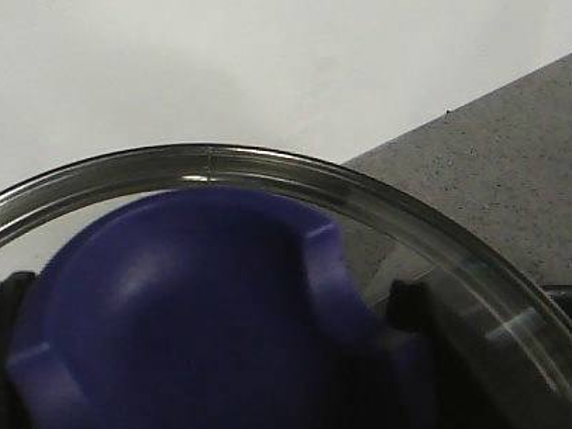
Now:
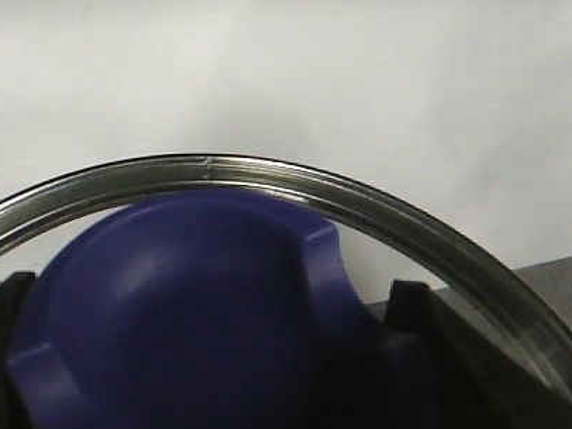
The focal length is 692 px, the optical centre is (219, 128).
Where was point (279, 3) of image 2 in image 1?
out of view
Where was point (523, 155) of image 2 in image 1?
[352, 32]
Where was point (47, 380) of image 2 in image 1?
on the gripper
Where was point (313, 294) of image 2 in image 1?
on the gripper
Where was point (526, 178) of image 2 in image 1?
[363, 54]
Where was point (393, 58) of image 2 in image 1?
out of view
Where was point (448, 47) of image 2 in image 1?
out of view
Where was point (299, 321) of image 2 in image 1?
on the gripper
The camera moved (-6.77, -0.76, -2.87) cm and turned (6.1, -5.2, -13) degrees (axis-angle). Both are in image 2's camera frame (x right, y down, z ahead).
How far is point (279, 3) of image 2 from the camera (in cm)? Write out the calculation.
In image 1: out of view, so can't triangulate
Depth ≈ 30.9 cm
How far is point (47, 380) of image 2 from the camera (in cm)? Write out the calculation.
In image 1: it moves with the camera, so can't triangulate
Depth ≈ 8.8 cm
